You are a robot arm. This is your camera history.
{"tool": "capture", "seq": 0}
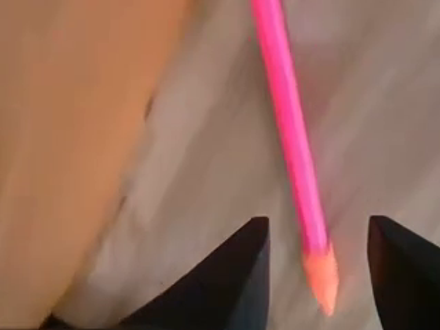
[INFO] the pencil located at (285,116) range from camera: 0.133 metres
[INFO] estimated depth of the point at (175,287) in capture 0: 0.071 metres
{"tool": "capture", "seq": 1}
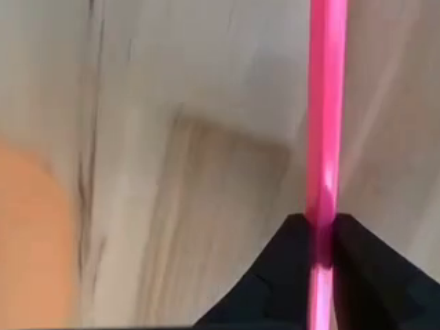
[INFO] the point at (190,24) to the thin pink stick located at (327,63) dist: 0.034 metres
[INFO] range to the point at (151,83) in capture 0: 0.147 metres
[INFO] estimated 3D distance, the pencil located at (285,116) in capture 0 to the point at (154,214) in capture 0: 0.062 metres
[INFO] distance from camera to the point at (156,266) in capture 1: 0.134 metres
